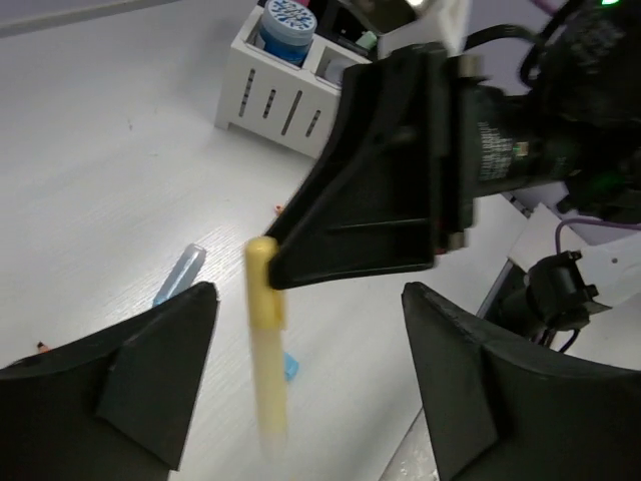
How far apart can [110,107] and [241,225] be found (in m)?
0.229

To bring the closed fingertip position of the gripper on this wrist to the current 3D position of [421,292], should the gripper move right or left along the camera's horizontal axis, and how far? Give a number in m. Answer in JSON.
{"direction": "right", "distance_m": 0.038}

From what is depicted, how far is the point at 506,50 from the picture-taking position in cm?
64.5

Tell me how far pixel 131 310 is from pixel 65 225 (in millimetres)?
116

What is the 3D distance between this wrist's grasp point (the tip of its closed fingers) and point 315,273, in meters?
0.036

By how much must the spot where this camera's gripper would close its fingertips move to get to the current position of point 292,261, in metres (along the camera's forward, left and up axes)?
(0.032, 0.008, 0.009)

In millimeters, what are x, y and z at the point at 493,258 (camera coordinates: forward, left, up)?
(634, -276, -19)

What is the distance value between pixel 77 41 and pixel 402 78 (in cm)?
55.4

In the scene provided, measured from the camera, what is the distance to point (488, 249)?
2.097 ft

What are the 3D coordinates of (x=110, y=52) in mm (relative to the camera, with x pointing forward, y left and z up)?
(540, 296, 269)

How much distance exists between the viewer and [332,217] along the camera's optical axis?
0.183 meters

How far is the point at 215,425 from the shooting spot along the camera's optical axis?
0.371 metres

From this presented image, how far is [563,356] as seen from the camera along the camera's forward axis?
0.259 ft

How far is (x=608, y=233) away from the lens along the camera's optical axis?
27.76 inches

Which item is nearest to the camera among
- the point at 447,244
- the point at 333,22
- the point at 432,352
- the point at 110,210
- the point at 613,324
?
the point at 432,352

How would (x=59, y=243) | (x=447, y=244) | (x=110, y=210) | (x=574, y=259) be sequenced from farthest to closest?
(x=574, y=259) → (x=110, y=210) → (x=59, y=243) → (x=447, y=244)

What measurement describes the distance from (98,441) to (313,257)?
0.120 m

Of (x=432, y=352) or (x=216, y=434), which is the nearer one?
(x=432, y=352)

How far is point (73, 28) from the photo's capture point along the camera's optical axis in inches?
21.13

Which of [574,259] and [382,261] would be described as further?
[574,259]

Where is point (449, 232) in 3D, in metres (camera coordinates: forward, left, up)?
(0.190, -0.061, 0.006)

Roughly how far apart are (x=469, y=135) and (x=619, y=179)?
111mm

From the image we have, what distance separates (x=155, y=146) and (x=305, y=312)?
0.923ft

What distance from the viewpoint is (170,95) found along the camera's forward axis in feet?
1.782

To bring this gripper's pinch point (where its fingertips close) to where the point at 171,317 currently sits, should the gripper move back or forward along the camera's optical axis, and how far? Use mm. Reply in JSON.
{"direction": "back", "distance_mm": 39}

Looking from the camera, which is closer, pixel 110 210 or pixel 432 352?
pixel 432 352

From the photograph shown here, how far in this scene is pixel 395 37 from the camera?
0.654 ft
